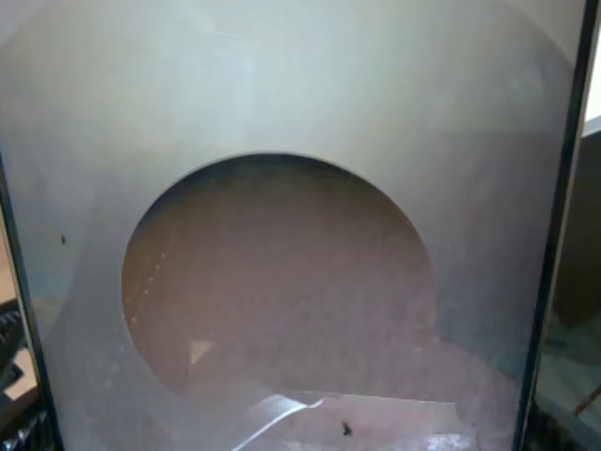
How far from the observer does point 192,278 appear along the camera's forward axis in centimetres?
8.7

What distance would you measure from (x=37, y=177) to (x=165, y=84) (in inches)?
1.00

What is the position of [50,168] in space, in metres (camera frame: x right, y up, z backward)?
(-0.038, 0.009, -0.081)

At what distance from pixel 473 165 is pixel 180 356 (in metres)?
0.056

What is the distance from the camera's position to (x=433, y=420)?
9.5 cm

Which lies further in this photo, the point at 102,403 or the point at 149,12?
the point at 102,403

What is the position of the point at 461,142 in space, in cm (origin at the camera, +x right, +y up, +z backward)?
(2.3, 1.2, -7.7)

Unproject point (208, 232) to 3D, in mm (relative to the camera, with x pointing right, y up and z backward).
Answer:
(-14, -1, -84)

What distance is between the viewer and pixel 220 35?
7.2 cm

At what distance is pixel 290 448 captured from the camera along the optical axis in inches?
3.86

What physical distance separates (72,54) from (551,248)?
75mm

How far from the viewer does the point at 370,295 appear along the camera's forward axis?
8.7cm

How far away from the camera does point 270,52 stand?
7.3cm

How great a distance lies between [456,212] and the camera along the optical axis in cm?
8.1

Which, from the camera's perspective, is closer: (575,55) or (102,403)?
(575,55)

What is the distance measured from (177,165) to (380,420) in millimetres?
56

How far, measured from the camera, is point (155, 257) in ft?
0.281

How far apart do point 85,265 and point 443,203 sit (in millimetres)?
57

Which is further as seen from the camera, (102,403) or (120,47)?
(102,403)

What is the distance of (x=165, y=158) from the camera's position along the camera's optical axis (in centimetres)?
8.0
